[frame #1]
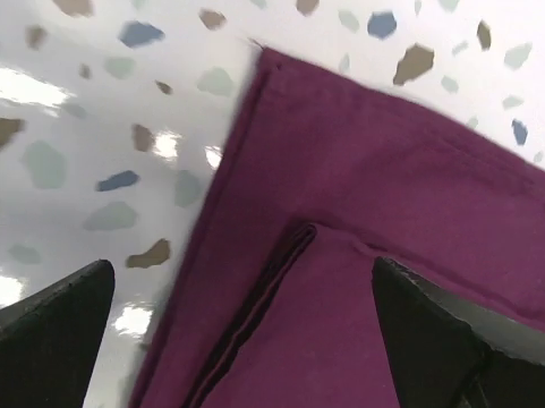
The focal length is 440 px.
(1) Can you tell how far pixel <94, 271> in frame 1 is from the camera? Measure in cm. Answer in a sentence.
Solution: The camera's distance to pixel <94, 271> in frame 1 comes out to 13 cm.
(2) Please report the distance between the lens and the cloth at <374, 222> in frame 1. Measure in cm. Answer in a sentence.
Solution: Relative to the camera, the cloth at <374, 222> in frame 1 sits at a depth of 22 cm.
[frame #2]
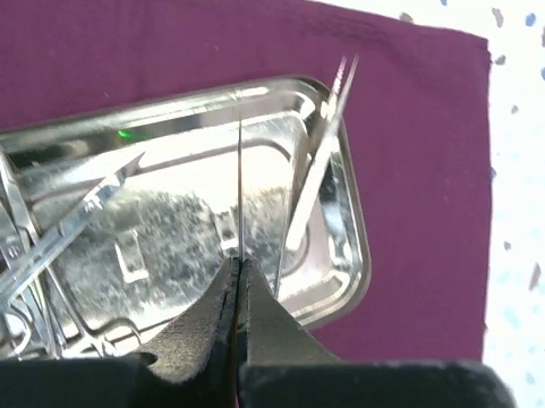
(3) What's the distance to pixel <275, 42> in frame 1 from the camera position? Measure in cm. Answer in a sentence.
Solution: The camera sees pixel <275, 42> in frame 1 at a depth of 19 cm.
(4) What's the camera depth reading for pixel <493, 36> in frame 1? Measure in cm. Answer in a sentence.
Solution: Pixel <493, 36> in frame 1 is at a depth of 23 cm.
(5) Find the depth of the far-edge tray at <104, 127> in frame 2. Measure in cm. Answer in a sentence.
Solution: The picture puts the far-edge tray at <104, 127> in frame 2 at a depth of 24 cm.
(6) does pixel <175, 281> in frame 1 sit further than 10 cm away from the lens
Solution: yep
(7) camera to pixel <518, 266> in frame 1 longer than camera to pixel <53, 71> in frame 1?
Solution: yep
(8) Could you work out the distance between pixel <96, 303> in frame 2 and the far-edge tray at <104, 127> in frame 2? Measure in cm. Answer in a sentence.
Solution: The distance from pixel <96, 303> in frame 2 to the far-edge tray at <104, 127> in frame 2 is 10 cm.
